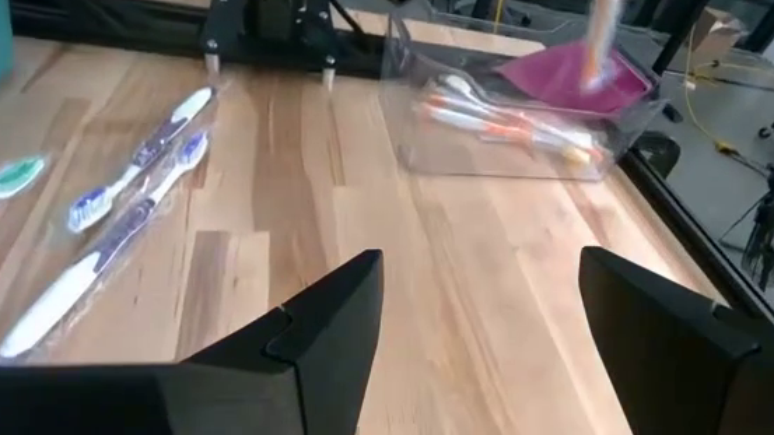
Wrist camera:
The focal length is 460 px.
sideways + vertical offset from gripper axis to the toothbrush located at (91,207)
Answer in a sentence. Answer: It's 220mm to the left and 49mm down in the gripper's frame.
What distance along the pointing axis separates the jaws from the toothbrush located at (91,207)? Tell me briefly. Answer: Approx. 145mm.
